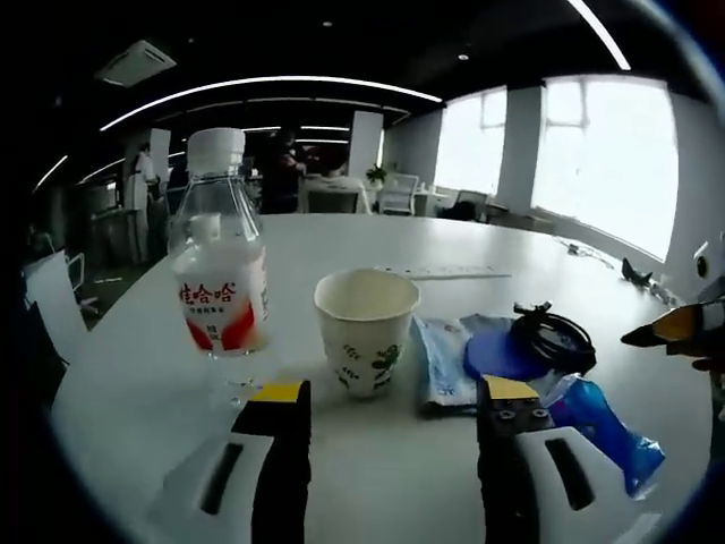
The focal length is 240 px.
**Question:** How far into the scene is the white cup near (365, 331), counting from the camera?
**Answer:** That's 12.7 centimeters.

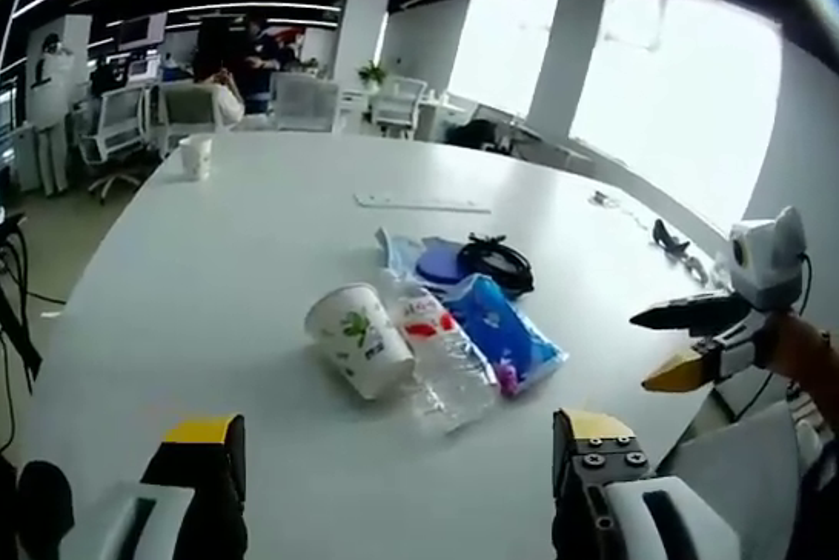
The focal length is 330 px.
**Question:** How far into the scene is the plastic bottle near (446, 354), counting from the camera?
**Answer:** That's 26.2 centimeters.

